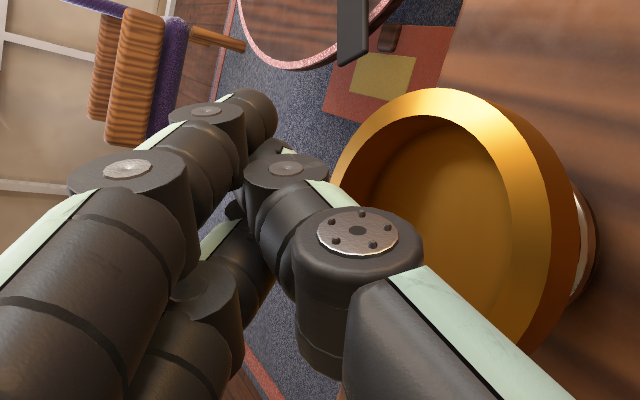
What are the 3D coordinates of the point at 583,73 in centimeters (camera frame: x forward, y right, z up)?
(27.3, 16.0, 7.7)

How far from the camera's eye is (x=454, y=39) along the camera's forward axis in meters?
0.35

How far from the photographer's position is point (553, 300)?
0.586ft

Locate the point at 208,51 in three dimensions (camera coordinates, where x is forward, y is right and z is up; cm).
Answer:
(303.1, -75.0, 99.9)

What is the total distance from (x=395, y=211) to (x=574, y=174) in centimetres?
11.0

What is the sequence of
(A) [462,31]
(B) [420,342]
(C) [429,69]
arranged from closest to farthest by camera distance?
(B) [420,342], (A) [462,31], (C) [429,69]

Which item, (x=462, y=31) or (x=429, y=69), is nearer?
(x=462, y=31)

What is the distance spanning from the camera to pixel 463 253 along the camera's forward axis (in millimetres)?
231

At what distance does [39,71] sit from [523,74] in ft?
13.40

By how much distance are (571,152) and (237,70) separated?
2481 mm

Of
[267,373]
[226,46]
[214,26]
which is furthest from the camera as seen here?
[214,26]

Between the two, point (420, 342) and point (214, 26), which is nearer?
point (420, 342)

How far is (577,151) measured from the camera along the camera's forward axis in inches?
10.68

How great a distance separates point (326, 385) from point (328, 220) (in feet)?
5.64

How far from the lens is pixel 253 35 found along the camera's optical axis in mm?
1454

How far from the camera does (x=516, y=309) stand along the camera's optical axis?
178mm

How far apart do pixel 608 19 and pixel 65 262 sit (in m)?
0.31

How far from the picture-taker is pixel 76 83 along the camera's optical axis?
368.6 centimetres

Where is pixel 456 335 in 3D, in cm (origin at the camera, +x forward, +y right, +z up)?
(6.8, 2.0, -2.0)

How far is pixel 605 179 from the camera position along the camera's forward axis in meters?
0.26

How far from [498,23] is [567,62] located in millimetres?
64

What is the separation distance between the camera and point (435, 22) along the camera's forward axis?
1399 millimetres
